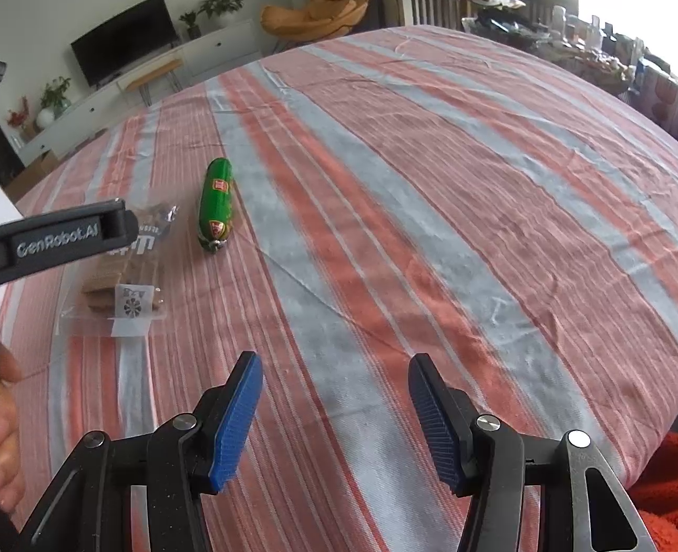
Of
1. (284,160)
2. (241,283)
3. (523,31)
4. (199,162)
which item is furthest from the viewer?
(523,31)

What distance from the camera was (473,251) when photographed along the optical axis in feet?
0.553

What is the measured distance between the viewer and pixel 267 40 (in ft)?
6.956

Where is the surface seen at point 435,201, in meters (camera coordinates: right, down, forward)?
(0.062, -0.047, 0.197)

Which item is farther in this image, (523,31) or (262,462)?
(523,31)

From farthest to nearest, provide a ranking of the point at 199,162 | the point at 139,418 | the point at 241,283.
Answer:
the point at 199,162 → the point at 241,283 → the point at 139,418

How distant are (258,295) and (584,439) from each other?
0.160m

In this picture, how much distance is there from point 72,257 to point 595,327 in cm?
24.2

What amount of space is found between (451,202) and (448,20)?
2011 millimetres

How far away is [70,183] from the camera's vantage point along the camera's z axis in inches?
13.57

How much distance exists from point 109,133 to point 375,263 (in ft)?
1.860

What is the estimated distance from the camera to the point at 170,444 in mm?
64

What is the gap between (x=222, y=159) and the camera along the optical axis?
233mm

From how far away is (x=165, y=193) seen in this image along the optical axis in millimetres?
257

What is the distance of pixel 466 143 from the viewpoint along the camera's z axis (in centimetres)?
23.1

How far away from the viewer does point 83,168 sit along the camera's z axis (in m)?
0.367

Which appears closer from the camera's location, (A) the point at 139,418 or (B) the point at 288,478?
(B) the point at 288,478

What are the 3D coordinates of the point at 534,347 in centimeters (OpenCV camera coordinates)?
(9.2, 3.3, 13.0)

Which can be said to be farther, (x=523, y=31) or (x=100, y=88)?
(x=100, y=88)

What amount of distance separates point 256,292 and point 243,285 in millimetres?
10

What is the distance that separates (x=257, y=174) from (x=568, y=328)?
237 mm

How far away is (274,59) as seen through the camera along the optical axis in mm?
475

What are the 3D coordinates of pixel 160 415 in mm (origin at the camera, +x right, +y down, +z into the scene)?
(-91, 71, 136)
